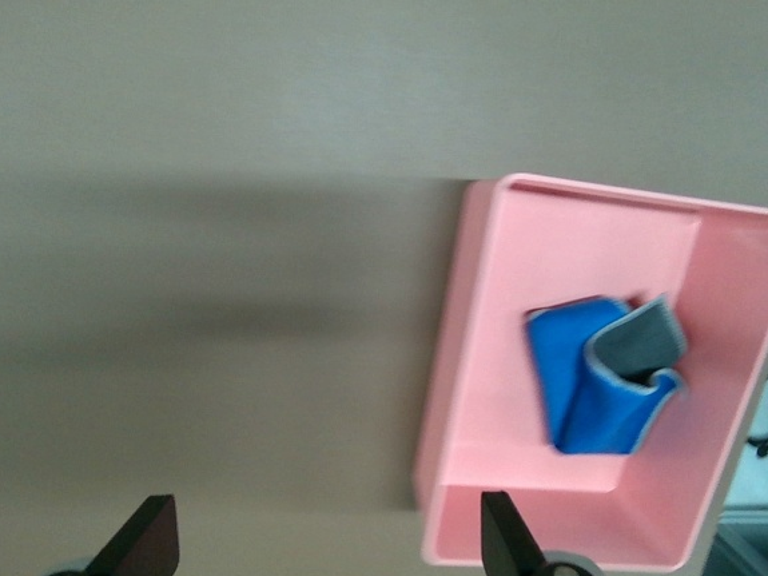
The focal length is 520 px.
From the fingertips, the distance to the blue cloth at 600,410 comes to 367 millimeters.
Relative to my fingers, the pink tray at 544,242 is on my right.
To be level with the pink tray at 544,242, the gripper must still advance 305 millimeters.
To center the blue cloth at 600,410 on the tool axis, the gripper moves 222 millimeters right and 62 millimeters down.
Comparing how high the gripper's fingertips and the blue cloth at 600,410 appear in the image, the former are lower.
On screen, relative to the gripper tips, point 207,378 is higher.
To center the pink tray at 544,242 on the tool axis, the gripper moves 173 millimeters right and 87 millimeters up.
